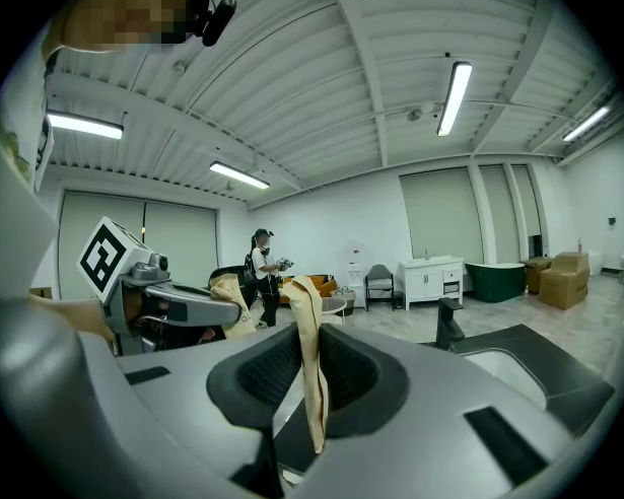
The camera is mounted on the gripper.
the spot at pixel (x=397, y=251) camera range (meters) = 2.99
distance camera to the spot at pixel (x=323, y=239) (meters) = 3.68
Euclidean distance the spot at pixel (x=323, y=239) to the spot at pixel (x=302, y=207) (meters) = 1.02
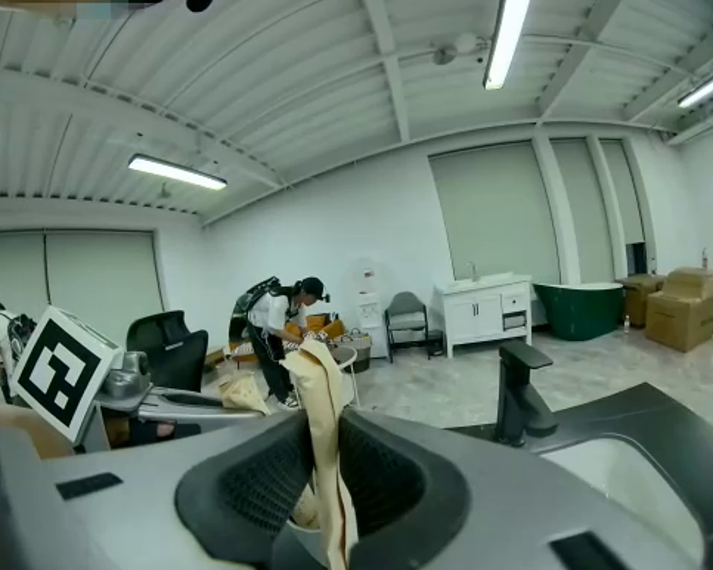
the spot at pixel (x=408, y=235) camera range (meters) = 3.15
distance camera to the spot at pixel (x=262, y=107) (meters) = 1.87
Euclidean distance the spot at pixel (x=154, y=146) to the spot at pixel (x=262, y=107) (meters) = 1.34
